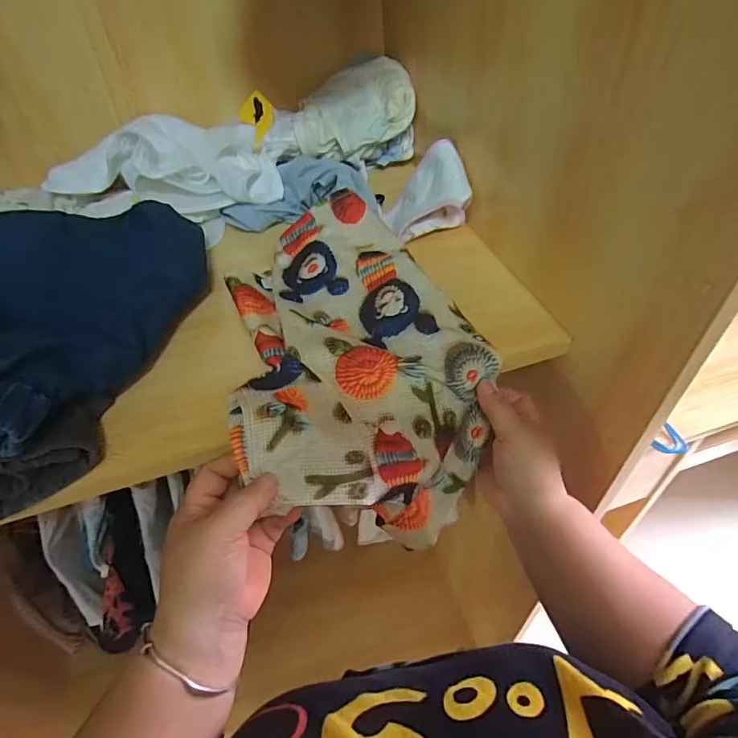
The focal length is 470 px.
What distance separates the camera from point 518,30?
1.254ft

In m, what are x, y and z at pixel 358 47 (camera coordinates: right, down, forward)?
(-0.015, -0.454, 0.662)

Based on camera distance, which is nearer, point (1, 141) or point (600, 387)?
point (600, 387)

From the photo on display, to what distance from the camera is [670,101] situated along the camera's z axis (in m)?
0.271

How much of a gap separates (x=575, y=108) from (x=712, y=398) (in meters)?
0.716

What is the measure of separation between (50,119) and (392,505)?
2.191 ft

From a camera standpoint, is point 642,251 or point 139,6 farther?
point 139,6

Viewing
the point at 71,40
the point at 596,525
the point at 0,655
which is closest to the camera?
the point at 596,525

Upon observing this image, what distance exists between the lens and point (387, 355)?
391mm

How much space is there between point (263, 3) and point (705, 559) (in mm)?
2093

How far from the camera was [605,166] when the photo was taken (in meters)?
0.331

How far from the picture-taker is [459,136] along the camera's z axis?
53.2 centimetres

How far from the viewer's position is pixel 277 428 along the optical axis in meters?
0.332

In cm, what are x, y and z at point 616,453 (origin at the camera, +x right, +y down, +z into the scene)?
(21.4, 7.3, 40.6)

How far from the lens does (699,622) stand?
0.319 metres

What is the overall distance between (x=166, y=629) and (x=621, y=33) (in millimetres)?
460

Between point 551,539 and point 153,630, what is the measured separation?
0.915 ft

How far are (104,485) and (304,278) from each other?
0.268 meters

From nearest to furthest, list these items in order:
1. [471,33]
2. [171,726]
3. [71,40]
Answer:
[171,726], [471,33], [71,40]

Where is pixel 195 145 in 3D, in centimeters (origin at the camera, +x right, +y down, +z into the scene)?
(-22.9, -29.6, 61.9)

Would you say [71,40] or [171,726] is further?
[71,40]

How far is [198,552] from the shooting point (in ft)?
0.963

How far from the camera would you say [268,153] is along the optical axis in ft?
1.910
